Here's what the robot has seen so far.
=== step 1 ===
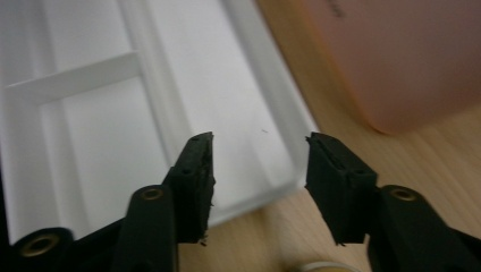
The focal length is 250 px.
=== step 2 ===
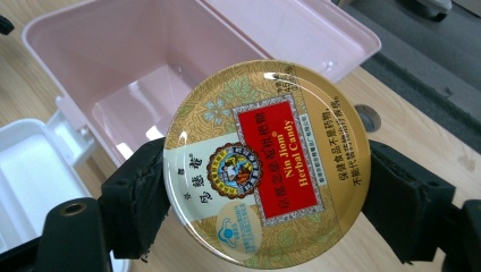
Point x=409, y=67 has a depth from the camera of 1.282 m.
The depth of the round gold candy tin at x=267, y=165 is 0.080 m.
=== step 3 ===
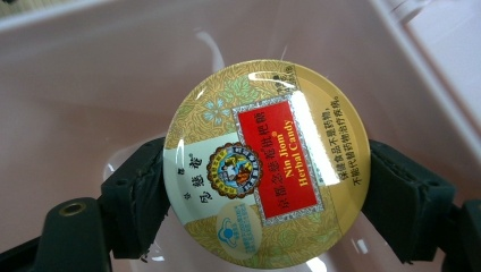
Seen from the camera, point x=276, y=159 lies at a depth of 0.080 m.
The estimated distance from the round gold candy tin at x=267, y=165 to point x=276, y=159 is 0.003 m.
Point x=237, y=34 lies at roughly 0.121 m from the camera.
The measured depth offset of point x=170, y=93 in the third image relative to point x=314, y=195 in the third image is 0.066 m.
